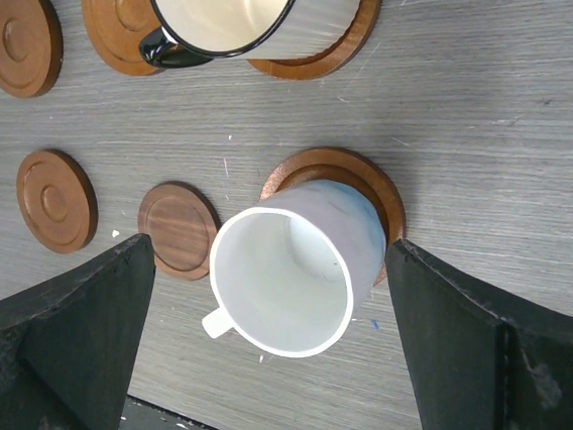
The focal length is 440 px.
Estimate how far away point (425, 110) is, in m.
0.27
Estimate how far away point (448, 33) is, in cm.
25.8
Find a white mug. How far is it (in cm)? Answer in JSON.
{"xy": [297, 257], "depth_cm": 33.2}
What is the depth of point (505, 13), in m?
0.24
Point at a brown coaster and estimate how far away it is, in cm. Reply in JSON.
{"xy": [20, 36], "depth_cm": 41.0}
